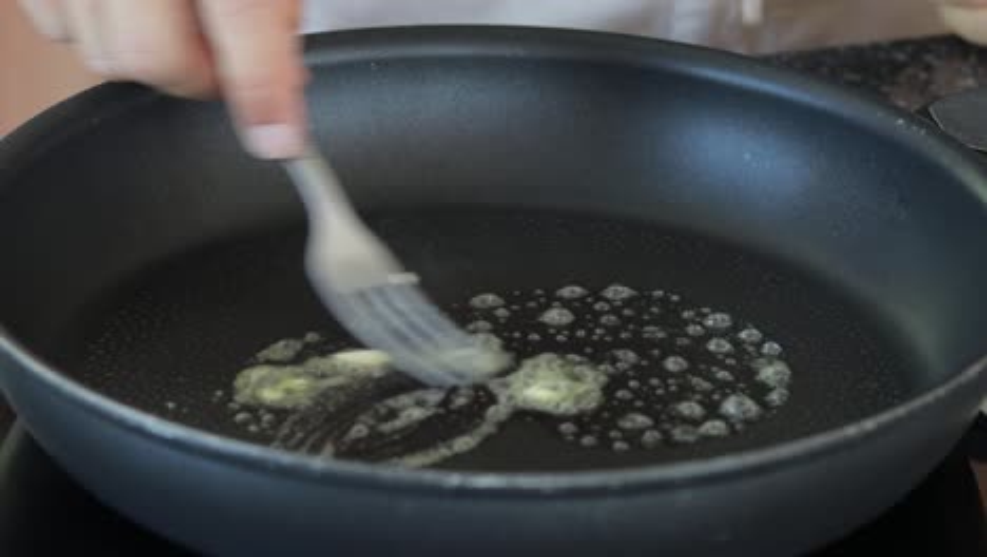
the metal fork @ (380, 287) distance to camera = 0.592 metres
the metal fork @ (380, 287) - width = 0.021 metres
